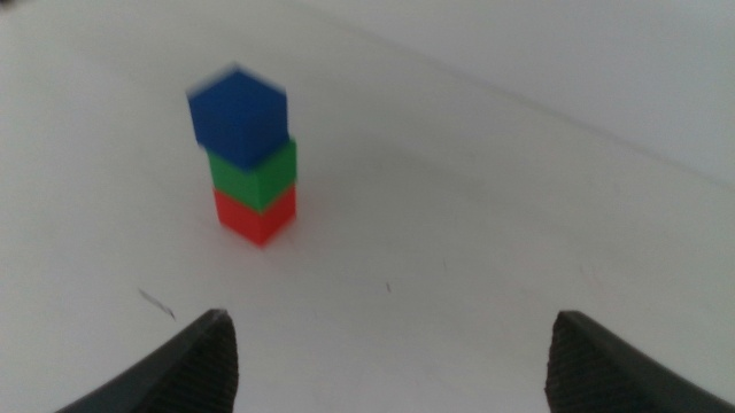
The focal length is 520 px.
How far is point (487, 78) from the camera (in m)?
0.669
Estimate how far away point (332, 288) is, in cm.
44.0
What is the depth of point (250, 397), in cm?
37.8
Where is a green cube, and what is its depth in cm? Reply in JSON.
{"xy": [254, 187], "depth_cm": 40.9}
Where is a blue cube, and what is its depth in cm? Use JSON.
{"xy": [238, 109], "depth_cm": 36.8}
